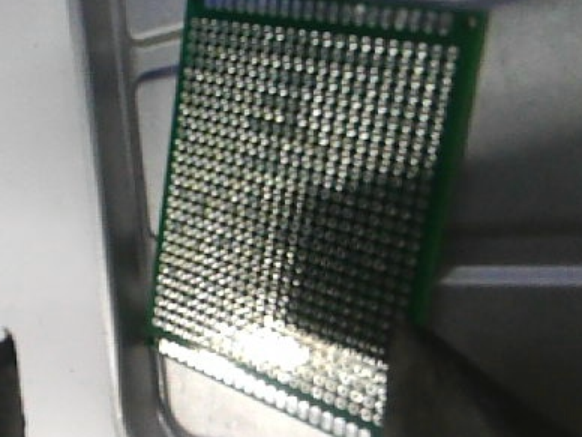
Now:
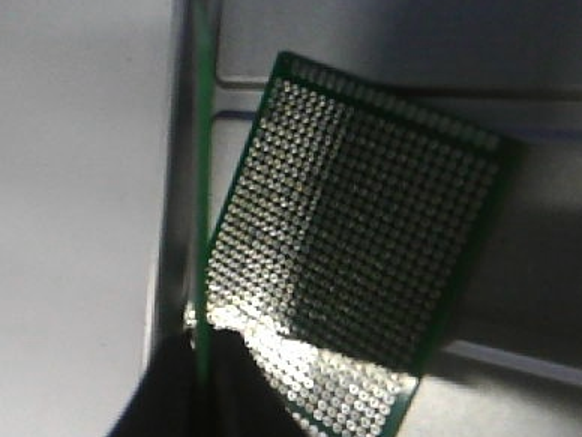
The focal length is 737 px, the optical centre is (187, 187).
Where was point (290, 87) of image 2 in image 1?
[209, 25]
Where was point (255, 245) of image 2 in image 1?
[208, 214]
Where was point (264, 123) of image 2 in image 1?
[189, 73]
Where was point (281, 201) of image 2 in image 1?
[225, 157]
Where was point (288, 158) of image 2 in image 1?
[223, 105]
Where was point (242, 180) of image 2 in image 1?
[179, 145]
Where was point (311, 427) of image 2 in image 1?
[312, 409]
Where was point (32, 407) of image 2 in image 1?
out of view
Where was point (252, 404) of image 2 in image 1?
on the gripper
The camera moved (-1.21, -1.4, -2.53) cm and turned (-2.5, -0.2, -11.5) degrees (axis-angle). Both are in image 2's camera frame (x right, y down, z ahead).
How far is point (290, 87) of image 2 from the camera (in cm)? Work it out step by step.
In image 1: (209, 25)
Lens distortion: small
Without the rotation = (209, 25) rotated by (2.5, 0.2, 11.5) degrees = (247, -1)
Shift in y = -1 - 87 = -88 px
Pixels from centre = -1 - 187 = -188 px
Depth = (focal length · move down - pixels from centre · move ahead) / shift = (737 · (-1.4) - (-188) · (-2.53)) / (-88) = (-1031.8 - 475.64) / (-88) = -1507.44 / (-88) = 17.1 cm
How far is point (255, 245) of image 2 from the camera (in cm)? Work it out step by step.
In image 1: (208, 214)
Lens distortion: small
Without the rotation = (208, 214) rotated by (2.5, 0.2, 11.5) degrees = (208, 186)
Shift in y = 186 - 245 = -59 px
Pixels from centre = 186 - 187 = -1 px
Depth = (focal length · move down - pixels from centre · move ahead) / shift = (737 · (-1.4) - (-1) · (-2.53)) / (-59) = (-1031.8 - 2.53) / (-59) = -1034.33 / (-59) = 17.5 cm
